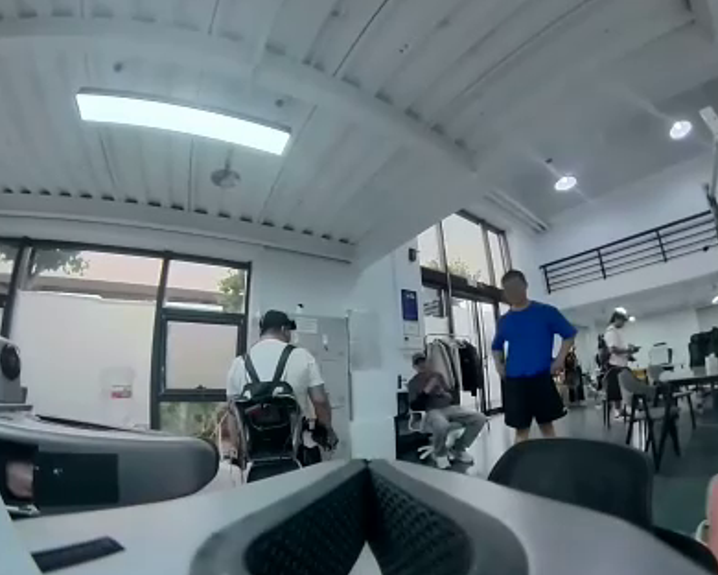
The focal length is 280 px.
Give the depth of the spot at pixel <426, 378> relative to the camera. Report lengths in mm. about 2862 millimetres
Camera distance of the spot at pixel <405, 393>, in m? about 3.09 metres
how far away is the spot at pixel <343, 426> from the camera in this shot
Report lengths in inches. about 98 inches
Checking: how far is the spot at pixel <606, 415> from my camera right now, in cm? about 273 centimetres
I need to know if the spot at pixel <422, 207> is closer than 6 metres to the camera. yes
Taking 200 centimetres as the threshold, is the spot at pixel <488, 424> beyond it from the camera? yes
